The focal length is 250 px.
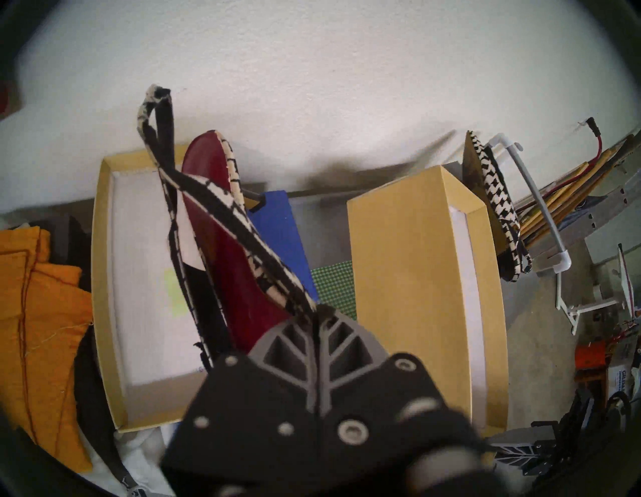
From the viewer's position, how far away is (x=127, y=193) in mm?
253

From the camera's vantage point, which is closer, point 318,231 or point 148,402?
point 148,402

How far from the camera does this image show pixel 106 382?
0.163m

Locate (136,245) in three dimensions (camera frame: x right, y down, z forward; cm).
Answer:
(-19.3, -0.2, 23.8)

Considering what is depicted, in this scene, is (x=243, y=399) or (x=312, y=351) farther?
(x=312, y=351)

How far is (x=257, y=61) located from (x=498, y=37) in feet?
0.983

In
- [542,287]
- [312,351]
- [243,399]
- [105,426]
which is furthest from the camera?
[542,287]

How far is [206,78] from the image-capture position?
8.24 inches

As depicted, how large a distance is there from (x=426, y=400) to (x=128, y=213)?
314 mm

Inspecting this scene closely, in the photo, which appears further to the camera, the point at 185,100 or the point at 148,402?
the point at 185,100

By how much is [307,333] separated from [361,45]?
0.277 m

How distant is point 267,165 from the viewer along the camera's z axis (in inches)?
14.46

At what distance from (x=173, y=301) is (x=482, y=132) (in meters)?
0.615

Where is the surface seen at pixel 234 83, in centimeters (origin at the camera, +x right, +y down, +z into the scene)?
(-8.4, -16.5, 22.5)

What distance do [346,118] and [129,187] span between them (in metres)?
0.288

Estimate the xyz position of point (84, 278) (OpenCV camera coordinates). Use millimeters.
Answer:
(-251, 33, 219)

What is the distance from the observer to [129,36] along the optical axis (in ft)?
0.463

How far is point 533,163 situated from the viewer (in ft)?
2.440

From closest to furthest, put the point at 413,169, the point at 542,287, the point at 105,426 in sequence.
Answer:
the point at 105,426 < the point at 413,169 < the point at 542,287

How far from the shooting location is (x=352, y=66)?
9.71 inches

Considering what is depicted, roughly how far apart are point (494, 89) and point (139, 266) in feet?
1.821

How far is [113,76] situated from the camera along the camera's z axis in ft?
0.545

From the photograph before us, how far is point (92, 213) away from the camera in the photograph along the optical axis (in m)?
0.314
